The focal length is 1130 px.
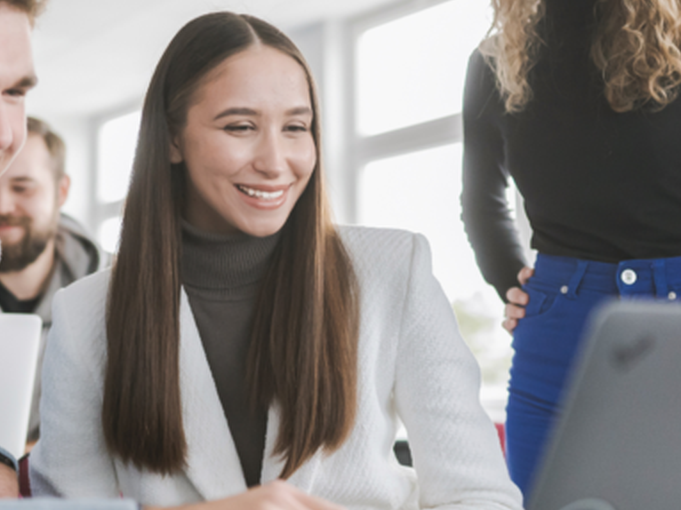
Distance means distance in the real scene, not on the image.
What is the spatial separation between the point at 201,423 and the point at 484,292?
440 centimetres

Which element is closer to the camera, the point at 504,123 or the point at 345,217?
the point at 504,123

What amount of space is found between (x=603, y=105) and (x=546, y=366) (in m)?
0.40

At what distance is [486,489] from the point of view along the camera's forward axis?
1285mm

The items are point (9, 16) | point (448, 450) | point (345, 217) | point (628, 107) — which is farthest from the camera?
point (345, 217)

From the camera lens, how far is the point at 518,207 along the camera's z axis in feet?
16.6

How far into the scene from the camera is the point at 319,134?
1.56 m

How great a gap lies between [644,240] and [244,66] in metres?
0.65

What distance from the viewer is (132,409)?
4.34 feet

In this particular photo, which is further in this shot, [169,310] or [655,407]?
[169,310]

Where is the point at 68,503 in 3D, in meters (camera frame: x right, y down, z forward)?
(-0.18, 0.16, 0.72)

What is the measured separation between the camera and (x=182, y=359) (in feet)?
4.50

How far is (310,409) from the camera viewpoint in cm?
134

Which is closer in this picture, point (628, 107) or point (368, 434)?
point (368, 434)

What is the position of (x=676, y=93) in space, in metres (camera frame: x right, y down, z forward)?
(0.49, -0.24, 1.70)

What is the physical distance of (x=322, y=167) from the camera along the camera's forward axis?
1.54 metres

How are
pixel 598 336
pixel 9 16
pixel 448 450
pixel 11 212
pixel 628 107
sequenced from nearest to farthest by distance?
1. pixel 598 336
2. pixel 9 16
3. pixel 448 450
4. pixel 628 107
5. pixel 11 212

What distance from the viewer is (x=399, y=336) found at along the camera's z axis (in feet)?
4.72

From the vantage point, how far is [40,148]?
2.86 m

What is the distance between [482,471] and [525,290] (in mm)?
607

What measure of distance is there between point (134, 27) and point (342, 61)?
3.90 ft

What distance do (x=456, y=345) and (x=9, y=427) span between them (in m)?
0.89

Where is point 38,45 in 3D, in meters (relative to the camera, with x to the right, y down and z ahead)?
(-1.80, -1.25, 6.57)
